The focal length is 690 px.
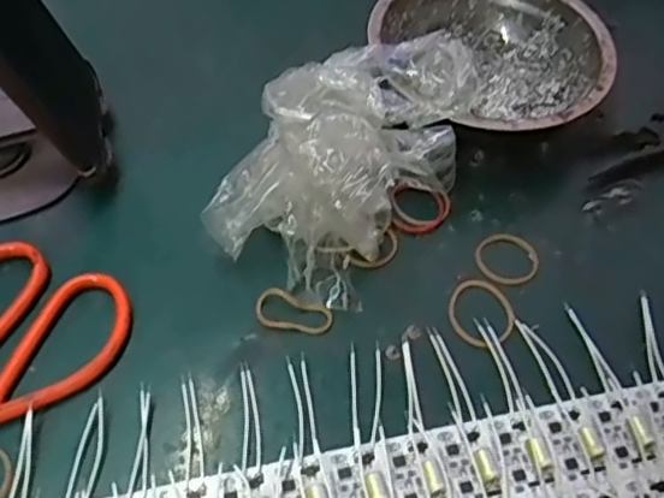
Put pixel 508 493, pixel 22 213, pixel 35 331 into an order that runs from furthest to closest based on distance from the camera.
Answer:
pixel 22 213 → pixel 35 331 → pixel 508 493

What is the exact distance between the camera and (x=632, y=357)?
0.986 ft

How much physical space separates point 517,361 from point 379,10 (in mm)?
197

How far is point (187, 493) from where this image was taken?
0.26m

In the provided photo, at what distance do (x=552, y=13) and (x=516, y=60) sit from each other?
31 mm

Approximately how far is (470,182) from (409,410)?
0.13m

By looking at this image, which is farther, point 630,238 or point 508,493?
point 630,238

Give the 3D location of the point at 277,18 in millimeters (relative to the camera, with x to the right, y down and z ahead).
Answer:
(-57, -242, 720)

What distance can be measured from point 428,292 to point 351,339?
45 mm

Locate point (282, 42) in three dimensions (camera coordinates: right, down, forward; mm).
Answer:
(-54, -223, 742)

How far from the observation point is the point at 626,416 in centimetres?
28.8

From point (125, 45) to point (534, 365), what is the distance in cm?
67.9

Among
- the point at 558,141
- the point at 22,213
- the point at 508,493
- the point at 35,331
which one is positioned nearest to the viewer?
the point at 508,493

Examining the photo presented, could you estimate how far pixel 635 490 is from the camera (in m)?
0.27

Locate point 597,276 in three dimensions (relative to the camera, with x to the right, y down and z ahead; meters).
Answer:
(0.128, 0.013, 0.331)

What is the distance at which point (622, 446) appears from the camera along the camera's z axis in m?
0.28

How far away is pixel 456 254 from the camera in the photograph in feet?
1.09

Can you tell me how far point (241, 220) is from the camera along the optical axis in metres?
0.31

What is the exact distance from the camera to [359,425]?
28.0 cm

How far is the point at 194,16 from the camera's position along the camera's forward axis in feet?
2.51

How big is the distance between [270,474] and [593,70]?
257 millimetres

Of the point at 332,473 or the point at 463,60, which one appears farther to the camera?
the point at 463,60

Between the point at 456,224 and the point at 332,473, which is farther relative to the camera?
the point at 456,224
